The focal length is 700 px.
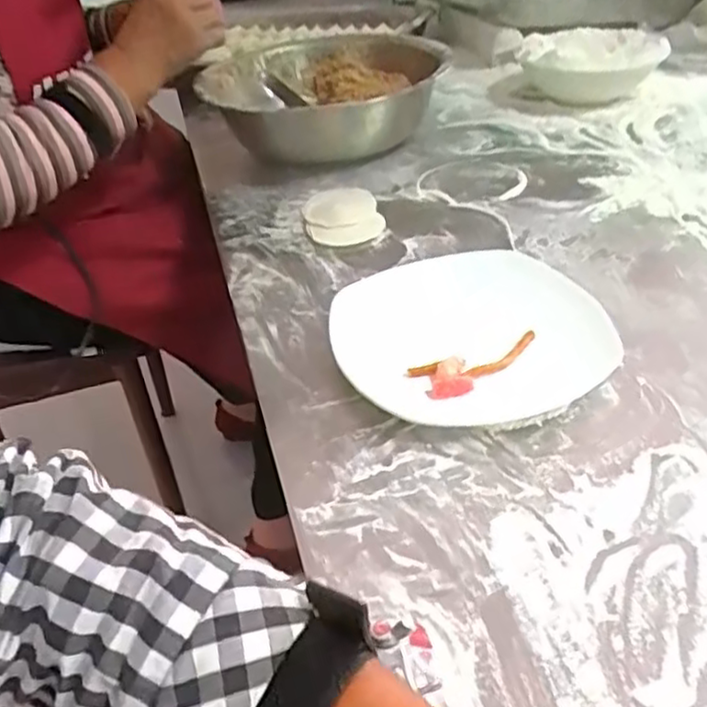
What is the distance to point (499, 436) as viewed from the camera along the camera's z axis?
0.422 m

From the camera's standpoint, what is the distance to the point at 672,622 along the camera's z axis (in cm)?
32.0

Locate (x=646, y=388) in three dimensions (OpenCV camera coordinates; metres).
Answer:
(0.184, 0.022, 0.443)

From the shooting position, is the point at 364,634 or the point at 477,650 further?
the point at 477,650

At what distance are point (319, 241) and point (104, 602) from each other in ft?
1.506

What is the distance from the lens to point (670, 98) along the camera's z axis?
840mm

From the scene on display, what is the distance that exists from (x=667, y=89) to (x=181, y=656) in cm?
89.1

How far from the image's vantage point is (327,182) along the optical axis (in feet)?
2.524

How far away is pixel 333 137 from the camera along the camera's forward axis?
0.795m

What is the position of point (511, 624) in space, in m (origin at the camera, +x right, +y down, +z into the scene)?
(0.073, 0.125, 0.327)

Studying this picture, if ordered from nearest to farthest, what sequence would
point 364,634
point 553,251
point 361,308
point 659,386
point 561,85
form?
point 364,634
point 659,386
point 361,308
point 553,251
point 561,85

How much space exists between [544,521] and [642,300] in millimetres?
224

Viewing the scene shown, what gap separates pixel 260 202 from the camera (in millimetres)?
703

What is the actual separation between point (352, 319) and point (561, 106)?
1.742 feet

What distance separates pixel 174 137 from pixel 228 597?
868 mm

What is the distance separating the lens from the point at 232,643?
0.211 m

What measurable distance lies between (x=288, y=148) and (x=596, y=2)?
1.800 ft

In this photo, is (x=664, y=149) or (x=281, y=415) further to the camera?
(x=664, y=149)

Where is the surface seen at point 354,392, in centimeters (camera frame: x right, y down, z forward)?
(0.1, 2.6, 46.5)

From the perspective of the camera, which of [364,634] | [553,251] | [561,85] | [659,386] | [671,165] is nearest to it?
[364,634]

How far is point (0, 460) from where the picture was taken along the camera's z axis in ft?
0.775

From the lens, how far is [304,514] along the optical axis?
1.284 feet

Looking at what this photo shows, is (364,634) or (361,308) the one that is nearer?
(364,634)
